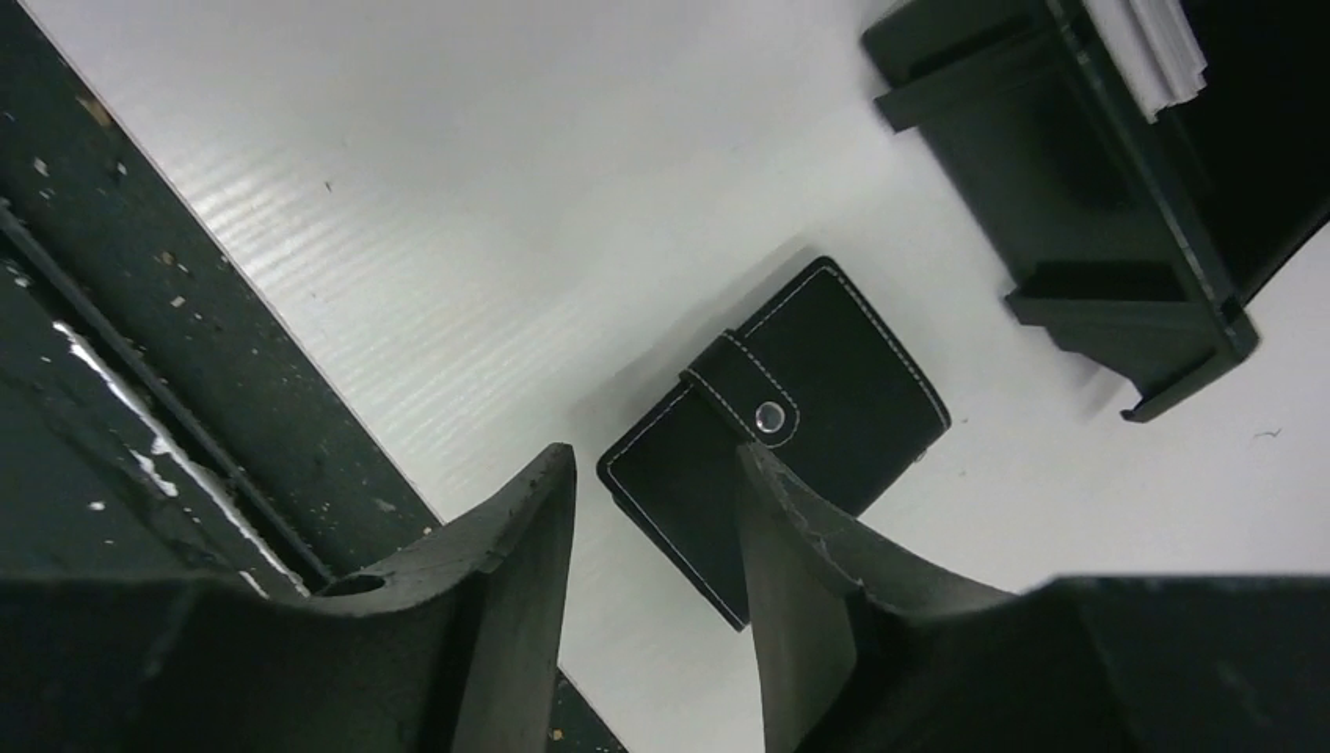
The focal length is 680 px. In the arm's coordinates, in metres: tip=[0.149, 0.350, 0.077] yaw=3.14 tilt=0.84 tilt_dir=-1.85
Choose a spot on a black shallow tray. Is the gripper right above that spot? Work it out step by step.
Black shallow tray: pixel (1142, 215)
Spot straight below the gripper: (591, 413)
Gap right in the image ≈ 0.138 m
Gap up in the image ≈ 0.057 m
Image right, in the arm's axes = (cos(yaw), sin(yaw)) = (cos(3.14), sin(3.14)) = (-1.000, 0.002)
Image up, in the arm's axes = (-sin(yaw), cos(yaw)) = (-0.002, -1.000)
Move = gap right × image right + gap up × image up = 0.138 × (-1.000, 0.002) + 0.057 × (-0.002, -1.000) = (-0.138, -0.057) m
Goal = tip + move = (0.149, 0.350) + (-0.138, -0.057) = (0.011, 0.293) m
Length of the move = √((-0.138)² + (-0.057)²) = 0.149 m
Lined up (within 0.02 m)? 0.149 ≥ 0.02, so no
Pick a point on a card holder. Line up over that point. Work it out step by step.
Card holder: pixel (805, 383)
Spot straight below the gripper: (591, 413)
Gap right in the image ≈ 0.067 m
Gap up in the image ≈ 0.009 m
Image right, in the arm's axes = (cos(yaw), sin(yaw)) = (cos(3.14), sin(3.14)) = (-1.000, 0.002)
Image up, in the arm's axes = (-sin(yaw), cos(yaw)) = (-0.002, -1.000)
Move = gap right × image right + gap up × image up = 0.067 × (-1.000, 0.002) + 0.009 × (-0.002, -1.000) = (-0.067, -0.009) m
Goal = tip + move = (0.149, 0.350) + (-0.067, -0.009) = (0.082, 0.341) m
Length of the move = √((-0.067)² + (-0.009)²) = 0.068 m
Lined up before moving (within 0.02 m)? 0.068 ≥ 0.02, so no
